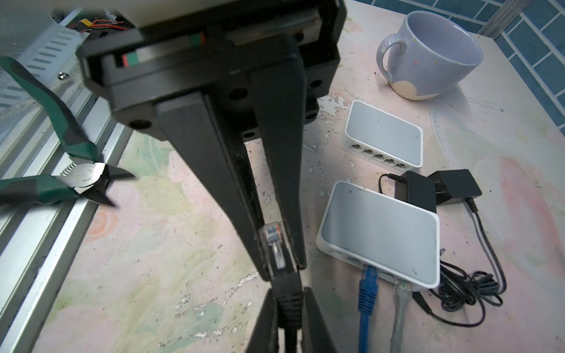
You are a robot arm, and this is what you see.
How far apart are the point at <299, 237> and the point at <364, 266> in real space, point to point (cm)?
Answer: About 12.2 cm.
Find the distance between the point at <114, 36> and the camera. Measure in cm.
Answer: Roughly 6.9 cm from the viewpoint.
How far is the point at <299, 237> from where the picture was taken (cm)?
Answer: The depth is 8.6 cm.
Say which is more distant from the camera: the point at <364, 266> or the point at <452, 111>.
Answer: It's the point at <452, 111>.
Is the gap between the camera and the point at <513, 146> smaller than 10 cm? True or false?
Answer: false
